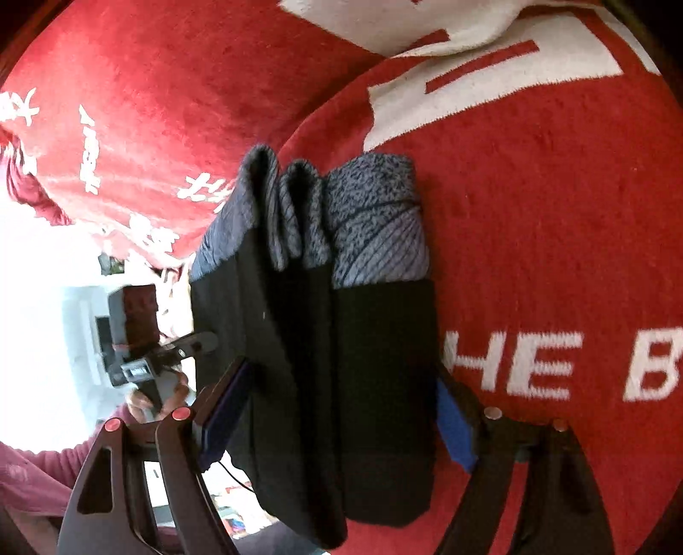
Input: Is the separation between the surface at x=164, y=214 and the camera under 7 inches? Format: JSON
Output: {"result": false}
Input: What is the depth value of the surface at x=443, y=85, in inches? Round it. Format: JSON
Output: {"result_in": 4}
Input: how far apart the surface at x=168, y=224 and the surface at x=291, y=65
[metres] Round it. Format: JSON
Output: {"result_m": 0.46}
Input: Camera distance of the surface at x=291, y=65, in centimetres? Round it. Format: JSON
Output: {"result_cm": 11}
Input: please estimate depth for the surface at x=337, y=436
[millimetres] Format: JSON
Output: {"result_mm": 92}
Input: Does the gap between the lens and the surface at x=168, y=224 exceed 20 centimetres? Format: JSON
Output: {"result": true}
